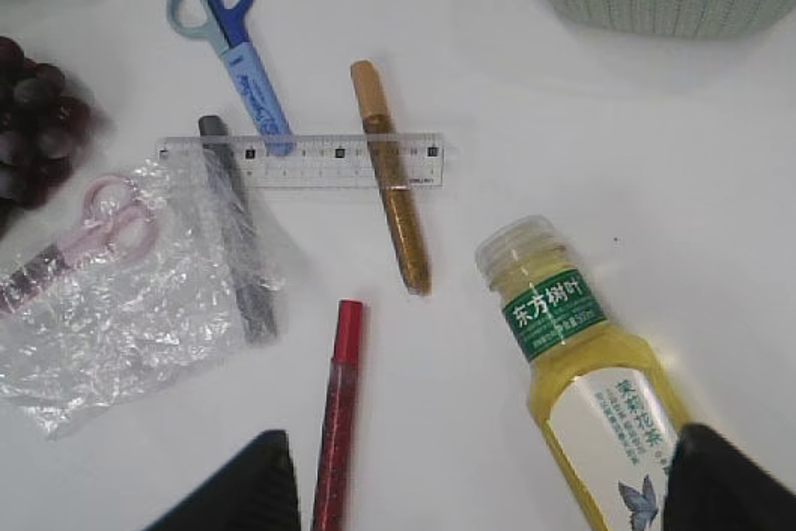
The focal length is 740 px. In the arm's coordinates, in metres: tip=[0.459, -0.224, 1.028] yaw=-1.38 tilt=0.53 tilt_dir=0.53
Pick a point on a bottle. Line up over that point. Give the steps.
Bottle: pixel (607, 411)
Where the gripper would land: (556, 386)
Offset right in the picture ~ 0.021 m
Offset up in the picture ~ -0.009 m
Picture right, in the arm's axes = (cos(yaw), sin(yaw)) = (cos(-1.38), sin(-1.38)) = (0.190, -0.982)
Picture up, in the arm's axes = (-sin(yaw), cos(yaw)) = (0.982, 0.190)
Move = offset right * picture right + offset up * picture up = 0.021 * (0.190, -0.982) + (-0.009) * (0.982, 0.190) = (-0.005, -0.022) m
Target = tip + move = (0.459, -0.224) + (-0.005, -0.022) = (0.454, -0.246) m
Length of the move = sqrt((-0.005)**2 + (-0.022)**2) = 0.023 m
Lined up before the move (within 0.02 m)? 0.023 >= 0.02, so no
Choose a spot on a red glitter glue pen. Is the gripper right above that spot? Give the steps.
Red glitter glue pen: pixel (342, 382)
Where the gripper would land: (556, 386)
Offset right in the picture ~ -0.111 m
Offset up in the picture ~ -0.001 m
Picture right, in the arm's axes = (cos(yaw), sin(yaw)) = (cos(-1.38), sin(-1.38)) = (0.190, -0.982)
Picture up, in the arm's axes = (-sin(yaw), cos(yaw)) = (0.982, 0.190)
Move = offset right * picture right + offset up * picture up = -0.111 * (0.190, -0.982) + (-0.001) * (0.982, 0.190) = (-0.022, 0.109) m
Target = tip + move = (0.459, -0.224) + (-0.022, 0.109) = (0.437, -0.115) m
Length of the move = sqrt((-0.022)**2 + 0.109**2) = 0.111 m
Lined up (within 0.02 m)? 0.111 >= 0.02, so no
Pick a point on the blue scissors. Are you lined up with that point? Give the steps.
Blue scissors: pixel (226, 32)
Where the gripper would land: (556, 386)
Offset right in the picture ~ -0.189 m
Offset up in the picture ~ 0.196 m
Picture right, in the arm's axes = (cos(yaw), sin(yaw)) = (cos(-1.38), sin(-1.38)) = (0.190, -0.982)
Picture up, in the arm's axes = (-sin(yaw), cos(yaw)) = (0.982, 0.190)
Move = offset right * picture right + offset up * picture up = -0.189 * (0.190, -0.982) + 0.196 * (0.982, 0.190) = (0.157, 0.223) m
Target = tip + move = (0.459, -0.224) + (0.157, 0.223) = (0.616, -0.001) m
Length of the move = sqrt(0.157**2 + 0.223**2) = 0.273 m
Lined up (within 0.02 m)? 0.273 >= 0.02, so no
